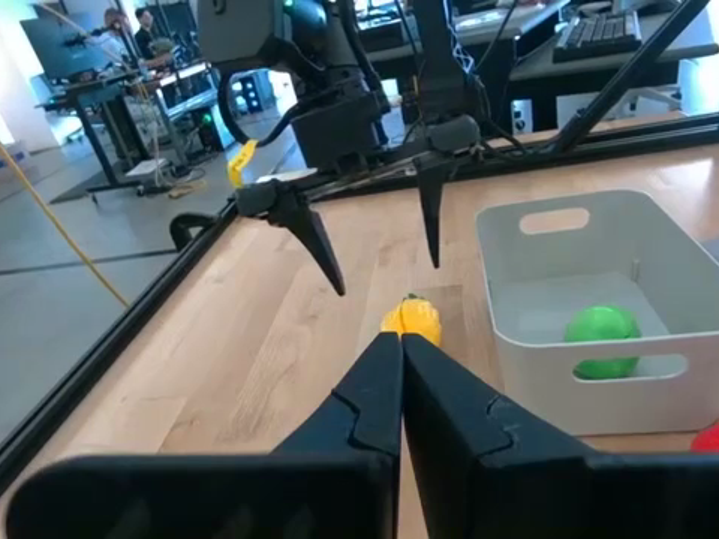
How far is the yellow fruit seen at x=412, y=316 from my fingertips?
A: 57.2 centimeters B: 26.9 centimeters
=> B
From the wrist camera view, is the round green toy fruit seen at x=602, y=322 on the gripper's left side?
A: No B: Yes
=> A
Along the approach axis, how far is the round green toy fruit seen at x=602, y=322 ahead of the jaws?
A: 13.0 centimeters B: 27.2 centimeters C: 18.8 centimeters D: 9.0 centimeters
=> C
